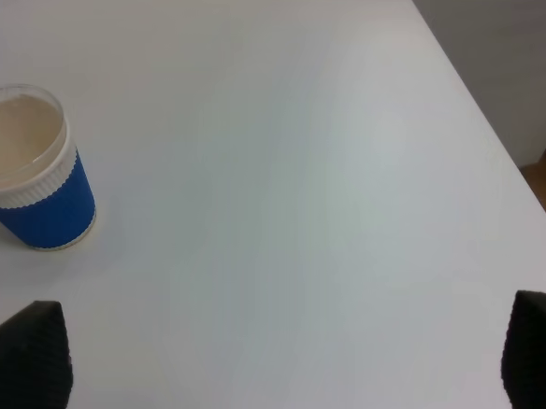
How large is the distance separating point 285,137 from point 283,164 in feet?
0.097

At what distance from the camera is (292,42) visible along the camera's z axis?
1.791 ft

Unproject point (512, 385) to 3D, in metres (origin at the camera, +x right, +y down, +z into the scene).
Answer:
(0.050, 0.037, 0.118)

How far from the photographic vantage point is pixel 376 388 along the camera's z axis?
0.343 meters

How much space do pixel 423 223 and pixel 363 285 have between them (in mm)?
70

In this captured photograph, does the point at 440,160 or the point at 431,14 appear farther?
the point at 431,14

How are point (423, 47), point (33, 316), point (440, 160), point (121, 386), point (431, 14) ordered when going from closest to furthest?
point (33, 316), point (121, 386), point (440, 160), point (423, 47), point (431, 14)

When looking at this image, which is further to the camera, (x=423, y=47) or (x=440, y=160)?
(x=423, y=47)

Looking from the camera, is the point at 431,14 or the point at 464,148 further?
the point at 431,14

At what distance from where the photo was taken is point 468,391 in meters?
0.341

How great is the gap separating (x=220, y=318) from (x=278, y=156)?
0.149m

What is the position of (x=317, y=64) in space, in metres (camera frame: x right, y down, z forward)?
(0.041, -0.129, 0.525)

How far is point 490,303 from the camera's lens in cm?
37.5

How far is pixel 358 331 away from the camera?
365mm

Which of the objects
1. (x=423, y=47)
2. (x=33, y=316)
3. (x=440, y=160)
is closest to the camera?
(x=33, y=316)

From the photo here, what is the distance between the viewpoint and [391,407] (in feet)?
1.101

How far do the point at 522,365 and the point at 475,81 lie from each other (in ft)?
2.912

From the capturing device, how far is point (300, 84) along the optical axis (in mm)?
510

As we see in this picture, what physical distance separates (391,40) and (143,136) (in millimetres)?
253

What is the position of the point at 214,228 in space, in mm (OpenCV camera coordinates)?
(-43, 18, 417)

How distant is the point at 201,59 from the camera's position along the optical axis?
0.533 m

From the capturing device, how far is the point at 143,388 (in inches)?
13.61

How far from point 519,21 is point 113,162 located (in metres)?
0.658
